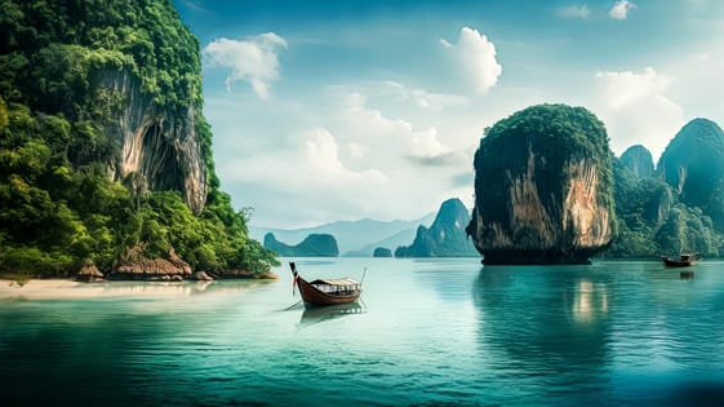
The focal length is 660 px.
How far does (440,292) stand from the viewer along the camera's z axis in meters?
38.5

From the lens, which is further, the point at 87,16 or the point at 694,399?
the point at 87,16

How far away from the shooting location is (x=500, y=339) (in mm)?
18625

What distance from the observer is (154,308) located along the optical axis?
26.7 meters

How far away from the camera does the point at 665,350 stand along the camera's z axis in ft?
54.6

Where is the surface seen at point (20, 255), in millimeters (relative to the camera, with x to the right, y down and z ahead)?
(-17585, 2655, 33702)

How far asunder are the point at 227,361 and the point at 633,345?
10.5 m

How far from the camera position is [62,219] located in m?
35.2

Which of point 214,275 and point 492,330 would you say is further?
point 214,275

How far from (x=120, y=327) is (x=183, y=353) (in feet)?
18.3

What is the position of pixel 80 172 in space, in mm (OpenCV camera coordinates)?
(-17219, -1895, 40139)

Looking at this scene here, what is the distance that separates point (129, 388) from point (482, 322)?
14.2 metres

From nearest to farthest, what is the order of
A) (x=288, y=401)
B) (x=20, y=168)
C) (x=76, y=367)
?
(x=288, y=401)
(x=76, y=367)
(x=20, y=168)

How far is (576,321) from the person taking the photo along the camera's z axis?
2310 cm

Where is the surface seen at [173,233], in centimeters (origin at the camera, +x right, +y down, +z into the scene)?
(-1379, 217, 4815)

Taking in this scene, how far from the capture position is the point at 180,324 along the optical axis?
2116 cm

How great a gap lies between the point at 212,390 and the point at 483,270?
218 feet

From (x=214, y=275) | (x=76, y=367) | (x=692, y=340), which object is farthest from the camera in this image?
(x=214, y=275)

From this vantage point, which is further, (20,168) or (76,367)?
(20,168)

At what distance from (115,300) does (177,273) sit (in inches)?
709

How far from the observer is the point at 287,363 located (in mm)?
14464

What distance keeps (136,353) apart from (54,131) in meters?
28.0

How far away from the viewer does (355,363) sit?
47.6 ft
